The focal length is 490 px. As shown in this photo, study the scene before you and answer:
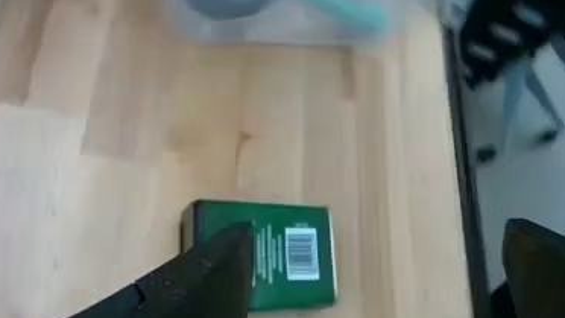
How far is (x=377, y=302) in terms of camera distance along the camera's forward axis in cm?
32.0

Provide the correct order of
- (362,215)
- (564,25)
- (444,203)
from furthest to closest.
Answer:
(564,25), (444,203), (362,215)

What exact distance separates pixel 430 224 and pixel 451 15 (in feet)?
0.705

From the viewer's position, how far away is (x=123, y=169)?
11.29 inches

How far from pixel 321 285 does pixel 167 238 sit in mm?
89

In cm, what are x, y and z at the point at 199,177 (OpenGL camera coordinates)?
(-4.9, -1.1, -30.3)

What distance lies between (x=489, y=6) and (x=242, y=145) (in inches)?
15.84

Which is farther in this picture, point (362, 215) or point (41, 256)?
point (362, 215)

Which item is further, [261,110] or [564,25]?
[564,25]

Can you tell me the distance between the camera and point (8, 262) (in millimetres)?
250

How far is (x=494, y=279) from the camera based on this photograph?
1.205 feet

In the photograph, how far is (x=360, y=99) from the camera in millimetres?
377

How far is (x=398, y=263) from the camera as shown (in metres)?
0.337

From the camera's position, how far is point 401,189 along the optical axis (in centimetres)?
36.2

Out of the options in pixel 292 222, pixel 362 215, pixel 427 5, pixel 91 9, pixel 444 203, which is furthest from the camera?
pixel 427 5

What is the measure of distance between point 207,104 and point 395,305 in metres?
0.182

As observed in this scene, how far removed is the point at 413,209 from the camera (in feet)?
1.181

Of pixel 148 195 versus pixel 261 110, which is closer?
pixel 148 195

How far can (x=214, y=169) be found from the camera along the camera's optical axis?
1.012 ft

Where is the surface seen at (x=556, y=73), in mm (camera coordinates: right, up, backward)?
(1168, 363, -1974)

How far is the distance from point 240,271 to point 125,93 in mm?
232

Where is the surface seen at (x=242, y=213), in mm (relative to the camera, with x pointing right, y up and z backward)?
(-21, -30, -273)
